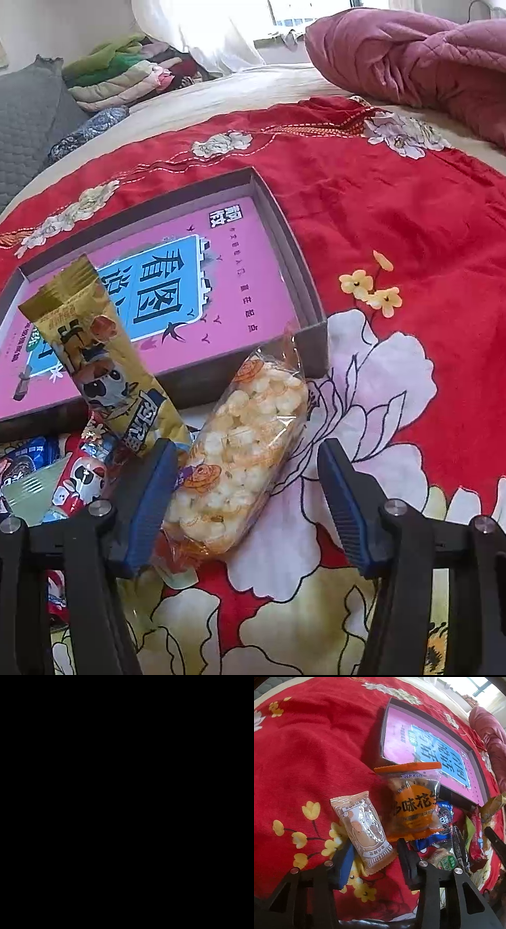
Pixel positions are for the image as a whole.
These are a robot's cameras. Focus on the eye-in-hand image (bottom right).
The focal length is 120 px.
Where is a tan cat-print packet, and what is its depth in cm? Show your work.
Position in the image: (361, 830)
Edge pixels: (349, 838), (381, 823)
Span in pixels = √((381 - 349)² + (838 - 823)²) = 35 px
True span ≈ 3.0 cm
Distance = focal length × true span / span in pixels = 120 × 3.0 / 35 = 10.3 cm
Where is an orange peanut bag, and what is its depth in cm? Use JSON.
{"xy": [416, 801], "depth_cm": 10.2}
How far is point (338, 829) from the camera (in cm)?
10.3
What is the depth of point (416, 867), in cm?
7.4
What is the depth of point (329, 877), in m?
0.064
